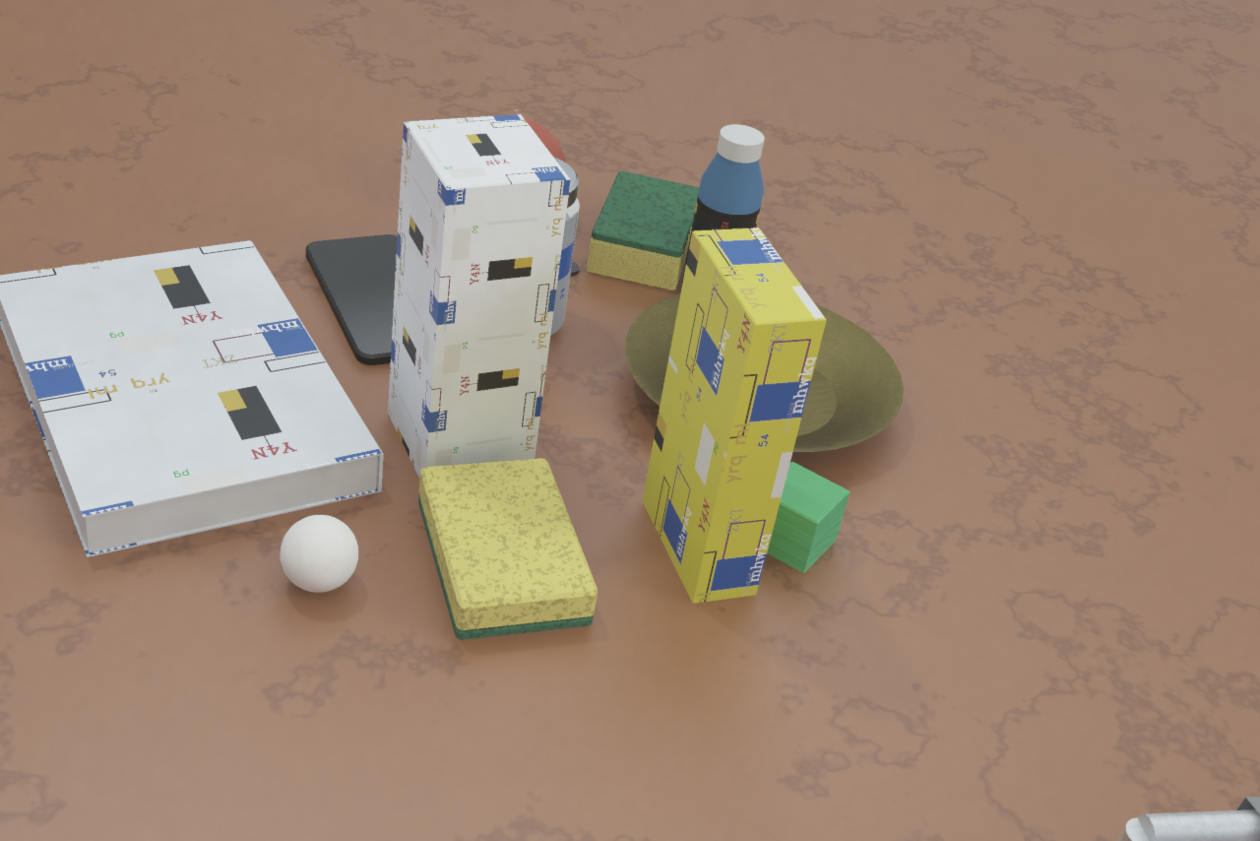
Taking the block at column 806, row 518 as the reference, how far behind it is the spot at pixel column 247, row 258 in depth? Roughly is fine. Roughly 0.15 m
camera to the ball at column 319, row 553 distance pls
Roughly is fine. Roughly 0.77 m
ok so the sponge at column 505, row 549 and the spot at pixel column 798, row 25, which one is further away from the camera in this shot The spot at pixel column 798, row 25
